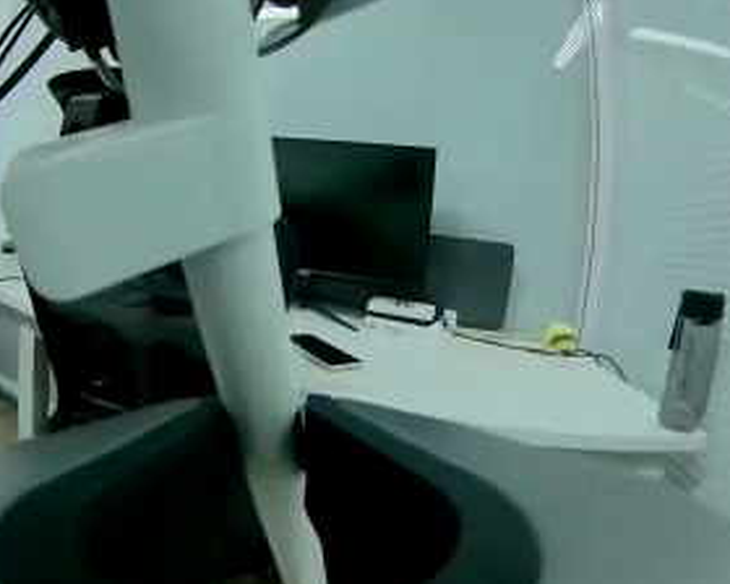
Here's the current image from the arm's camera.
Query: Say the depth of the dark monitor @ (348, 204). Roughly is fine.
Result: ~99 cm.
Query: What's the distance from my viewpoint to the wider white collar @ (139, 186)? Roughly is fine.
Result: ~6 cm.
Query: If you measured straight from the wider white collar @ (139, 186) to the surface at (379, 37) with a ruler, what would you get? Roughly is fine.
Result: ~127 cm.
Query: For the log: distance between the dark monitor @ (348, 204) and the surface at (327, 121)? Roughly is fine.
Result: ~32 cm.
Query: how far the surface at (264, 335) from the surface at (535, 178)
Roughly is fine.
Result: ~118 cm.
